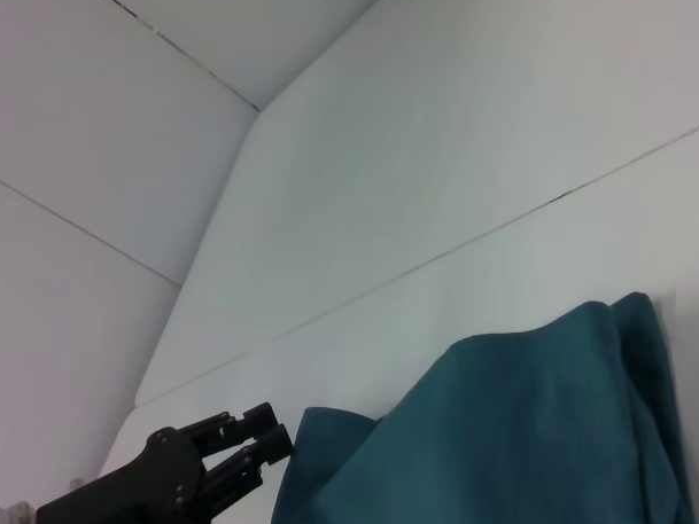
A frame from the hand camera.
(1) Okay, the point at (382, 467) versus the point at (674, 106): which one's closer to the camera? Answer in JSON.
Solution: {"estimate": "point at (382, 467)"}
(2) Okay, the point at (661, 320) versus the point at (297, 333): which one's closer to the camera? Answer in JSON.
Solution: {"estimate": "point at (661, 320)"}
(3) Okay, the point at (53, 126) versus the shirt at (518, 445): which one's closer to the camera? Answer in JSON.
Solution: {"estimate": "shirt at (518, 445)"}
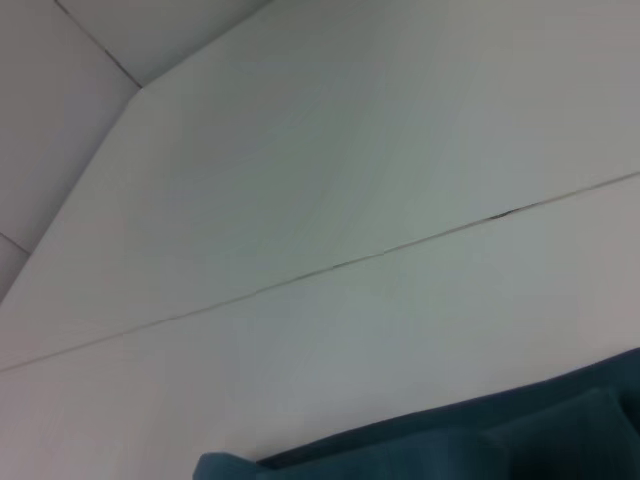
(4) Okay, the point at (74, 41) versus the point at (290, 404): which one's closer to the camera? Answer in JSON.
Solution: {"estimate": "point at (290, 404)"}
(5) Okay, the point at (153, 224) versus the point at (275, 164): which one's closer to the camera? Answer in JSON.
Solution: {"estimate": "point at (275, 164)"}
(6) Okay, the point at (471, 368) versus the point at (43, 33): which one's closer to the camera? Answer in JSON.
Solution: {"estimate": "point at (471, 368)"}
